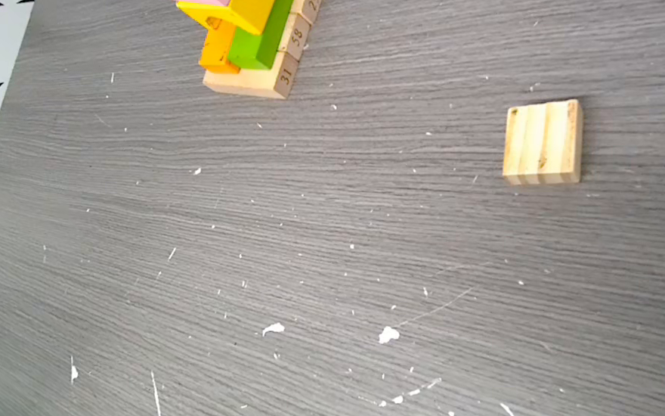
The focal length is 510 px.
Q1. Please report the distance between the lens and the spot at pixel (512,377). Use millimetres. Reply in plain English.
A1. The camera is separated from the spot at pixel (512,377) by 204 millimetres.

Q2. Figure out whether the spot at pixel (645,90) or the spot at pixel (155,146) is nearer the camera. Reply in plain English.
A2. Weighing the spot at pixel (155,146) against the spot at pixel (645,90) for camera distance, the nearer is the spot at pixel (645,90).

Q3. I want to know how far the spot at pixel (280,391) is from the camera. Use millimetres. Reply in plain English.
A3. From where the picture was taken, the spot at pixel (280,391) is about 279 millimetres away.

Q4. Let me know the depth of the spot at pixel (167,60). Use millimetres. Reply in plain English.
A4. The depth of the spot at pixel (167,60) is 440 millimetres.

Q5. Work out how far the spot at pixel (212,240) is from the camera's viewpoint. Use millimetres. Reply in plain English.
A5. From the lens, the spot at pixel (212,240) is about 346 millimetres away.

